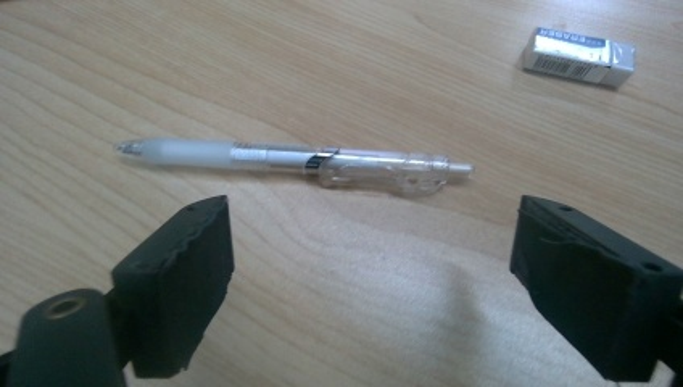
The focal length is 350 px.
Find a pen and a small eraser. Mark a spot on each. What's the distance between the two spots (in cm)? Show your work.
Pen: at (411, 173), depth ≈ 13.7 cm
Small eraser: at (571, 55), depth ≈ 15.5 cm
Offset across the image ≈ 9.3 cm
Depth offset = 15.5 − 13.7 = 1.8 cm
Straight-line distance = √(offset across the image² + depth offset²) = √(9.3² + 1.8²) = 9.5 cm
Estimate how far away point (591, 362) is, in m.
0.068
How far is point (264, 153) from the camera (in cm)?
14.1
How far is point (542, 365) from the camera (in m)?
0.112
